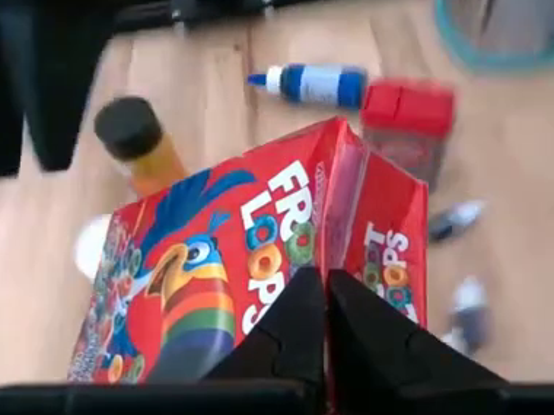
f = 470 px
Please determine how far apart point (x=63, y=162) and the ridge at pixel (x=324, y=289) are. Use metres.
Answer: 0.127 m.
Is the ridge at pixel (x=324, y=289) nearer the camera than point (x=369, y=185), or is it the reverse?
Answer: The ridge at pixel (x=324, y=289).
how far away is point (x=209, y=191) from point (x=9, y=44)
Use metres.
Answer: 0.084 m.
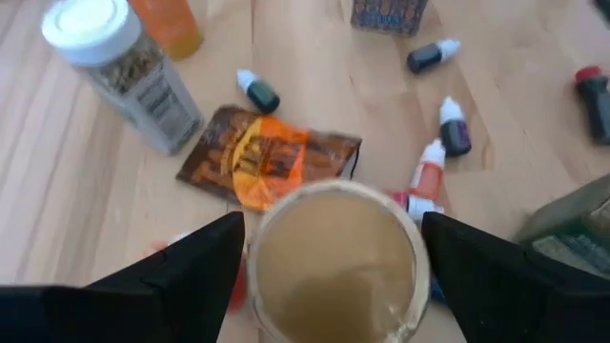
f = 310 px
Please determine how far apart the crumpled orange-and-brown packet at pixel (x=268, y=162) and point (x=441, y=224) are. Use metres.
Answer: 0.152 m.
Is the round tan-lidded jar at pixel (x=334, y=262) nearer the camera than the crumpled orange-and-brown packet at pixel (x=268, y=162), or is it the reverse?
Answer: The round tan-lidded jar.
how far away is point (x=47, y=254) from the round tan-lidded jar at pixel (x=334, y=262)
Use metres.
Answer: 0.229 m.
